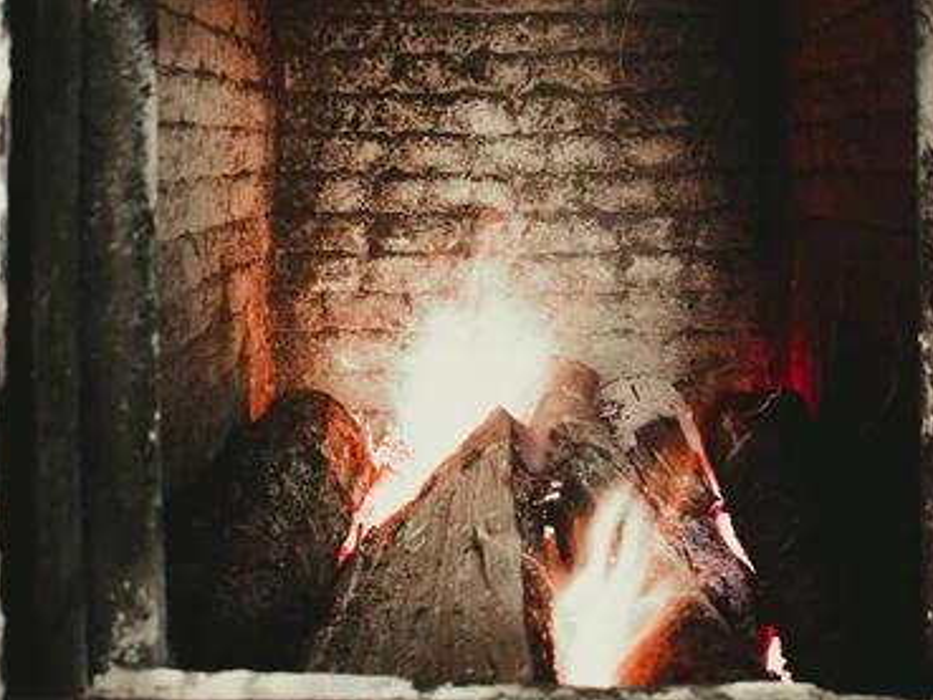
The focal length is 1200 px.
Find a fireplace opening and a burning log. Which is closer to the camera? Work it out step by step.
Fireplace opening: at (542, 261), depth ≈ 76.3 cm
Burning log: at (668, 547), depth ≈ 56.8 cm
Comparison: 56.8 < 76.3
Closer to the camera: burning log
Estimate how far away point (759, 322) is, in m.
0.764
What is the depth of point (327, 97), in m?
0.752
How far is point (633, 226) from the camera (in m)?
0.762
